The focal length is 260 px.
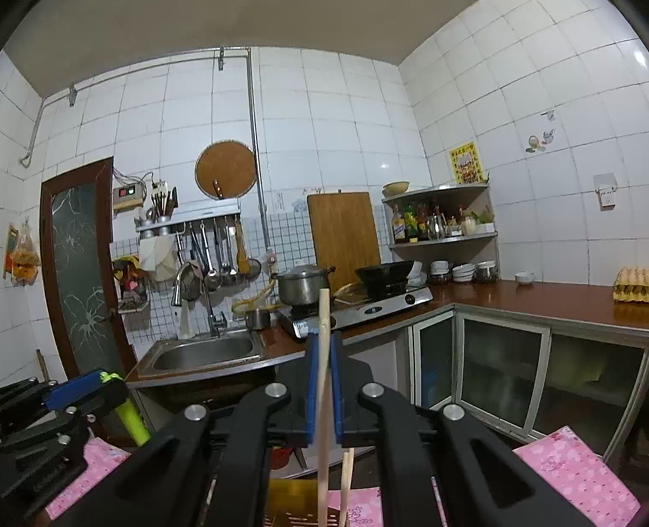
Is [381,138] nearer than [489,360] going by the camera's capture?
No

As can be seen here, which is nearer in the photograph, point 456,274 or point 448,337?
point 448,337

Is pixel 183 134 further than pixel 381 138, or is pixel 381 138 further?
pixel 381 138

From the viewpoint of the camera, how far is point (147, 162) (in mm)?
1201

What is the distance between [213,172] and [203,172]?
0.06 meters

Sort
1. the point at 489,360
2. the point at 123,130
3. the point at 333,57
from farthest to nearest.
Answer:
the point at 333,57
the point at 123,130
the point at 489,360

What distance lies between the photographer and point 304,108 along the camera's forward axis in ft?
5.11

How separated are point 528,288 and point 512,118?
3.391ft

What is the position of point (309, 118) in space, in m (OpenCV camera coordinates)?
(-0.099, -0.976, 1.570)

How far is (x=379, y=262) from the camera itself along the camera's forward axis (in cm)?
169.4

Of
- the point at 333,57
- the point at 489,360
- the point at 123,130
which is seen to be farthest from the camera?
the point at 333,57

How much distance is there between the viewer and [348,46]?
5.198ft

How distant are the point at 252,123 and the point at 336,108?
24.38 inches

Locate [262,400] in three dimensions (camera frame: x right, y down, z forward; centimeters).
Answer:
(-1.9, 4.2, 7.1)

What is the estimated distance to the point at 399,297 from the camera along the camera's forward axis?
1.18 m

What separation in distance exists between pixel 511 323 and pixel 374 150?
1438 mm

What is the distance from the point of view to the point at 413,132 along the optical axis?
1.90m

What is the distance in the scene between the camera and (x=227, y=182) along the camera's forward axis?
1.37m

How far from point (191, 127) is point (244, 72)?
0.56 m

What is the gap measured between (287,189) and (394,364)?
113.9cm

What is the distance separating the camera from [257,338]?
3.769 ft

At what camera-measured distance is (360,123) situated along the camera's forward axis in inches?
67.38

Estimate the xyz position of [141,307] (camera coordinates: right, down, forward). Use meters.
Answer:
(-0.920, 0.213, 1.066)
